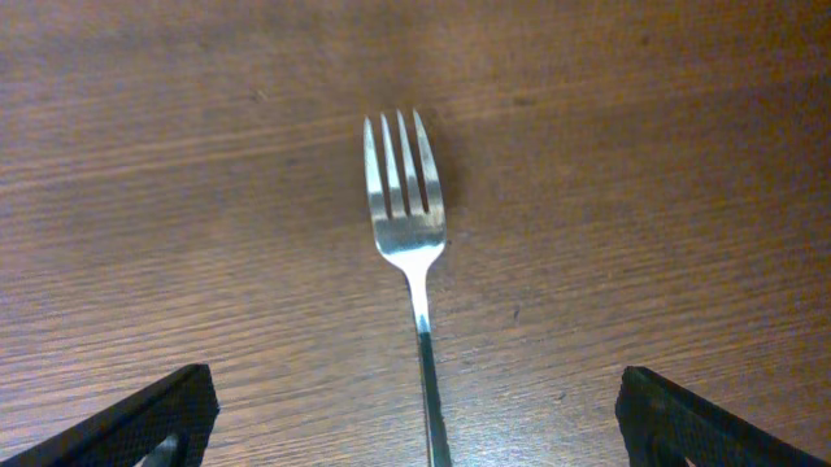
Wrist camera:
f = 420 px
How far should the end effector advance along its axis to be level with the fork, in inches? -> 2.5
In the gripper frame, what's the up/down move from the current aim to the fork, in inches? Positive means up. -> +0.3
